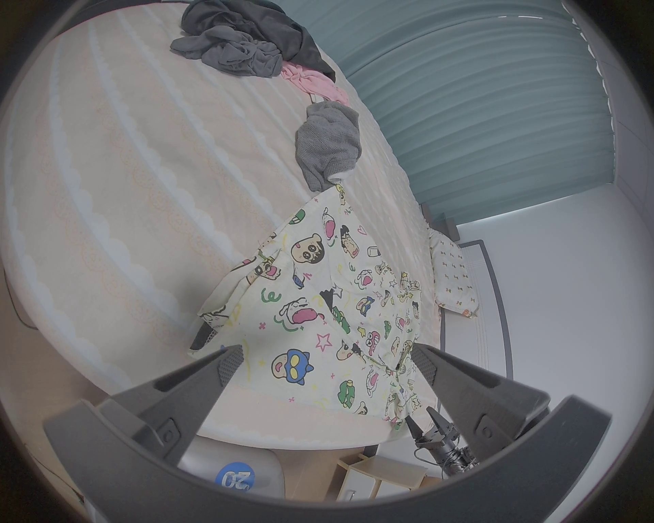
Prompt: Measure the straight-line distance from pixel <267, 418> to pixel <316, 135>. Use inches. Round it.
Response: 16 inches.

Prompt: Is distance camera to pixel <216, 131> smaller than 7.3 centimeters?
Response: No.

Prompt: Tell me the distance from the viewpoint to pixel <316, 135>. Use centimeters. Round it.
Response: 26 centimeters.

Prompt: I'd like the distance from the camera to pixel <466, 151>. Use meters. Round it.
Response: 1.04 meters.

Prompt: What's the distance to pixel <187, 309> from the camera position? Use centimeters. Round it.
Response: 12 centimeters.

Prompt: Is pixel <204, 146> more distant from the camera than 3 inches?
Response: Yes.

